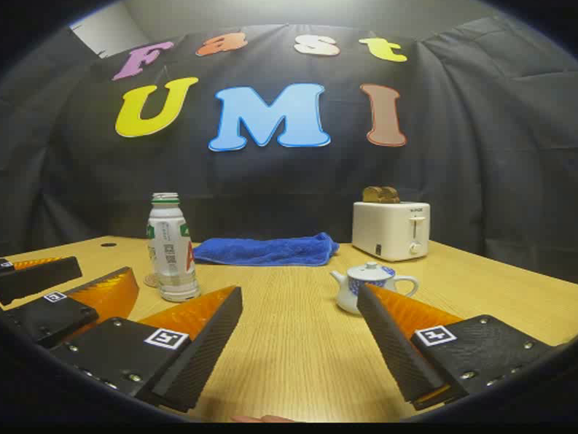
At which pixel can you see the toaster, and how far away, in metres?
(391,230), 0.464 metres

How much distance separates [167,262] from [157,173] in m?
0.505

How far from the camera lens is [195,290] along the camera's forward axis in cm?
28.1

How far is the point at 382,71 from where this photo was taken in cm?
59.8

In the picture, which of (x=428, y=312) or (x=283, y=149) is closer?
(x=428, y=312)

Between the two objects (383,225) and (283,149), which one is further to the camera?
(283,149)

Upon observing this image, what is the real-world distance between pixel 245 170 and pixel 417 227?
498 millimetres

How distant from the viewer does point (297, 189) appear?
64.0cm

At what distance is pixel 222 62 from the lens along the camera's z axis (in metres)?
0.581

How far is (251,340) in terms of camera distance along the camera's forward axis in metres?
0.195

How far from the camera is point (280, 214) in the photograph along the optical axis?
2.124 feet

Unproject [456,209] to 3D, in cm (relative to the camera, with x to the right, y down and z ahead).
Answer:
(59.4, -2.9, 59.8)

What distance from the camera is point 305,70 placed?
0.596m

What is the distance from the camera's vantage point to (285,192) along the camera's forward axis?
639 millimetres

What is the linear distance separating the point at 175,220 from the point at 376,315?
25.8 cm

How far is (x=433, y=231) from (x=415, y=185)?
7.83 inches

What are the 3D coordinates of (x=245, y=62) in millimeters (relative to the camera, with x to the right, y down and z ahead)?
(-154, -640, 585)
